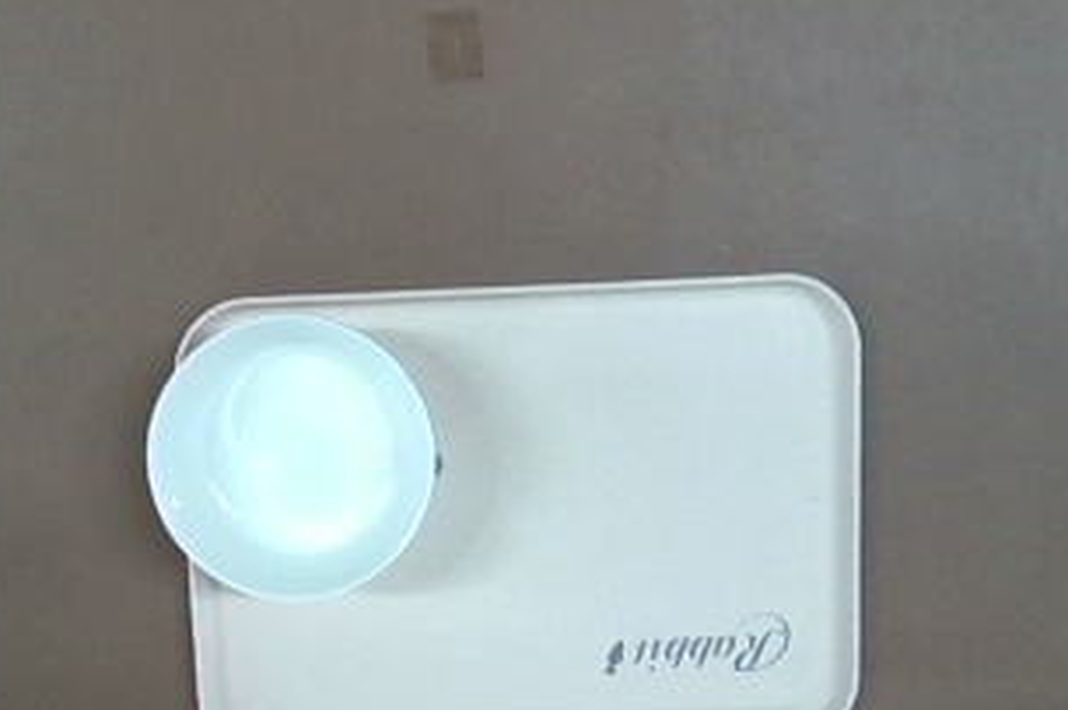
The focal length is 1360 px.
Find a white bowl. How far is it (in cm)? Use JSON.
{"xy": [295, 452], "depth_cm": 59.8}
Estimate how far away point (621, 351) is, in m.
0.61
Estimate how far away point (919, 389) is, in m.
0.61
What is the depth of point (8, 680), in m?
0.63
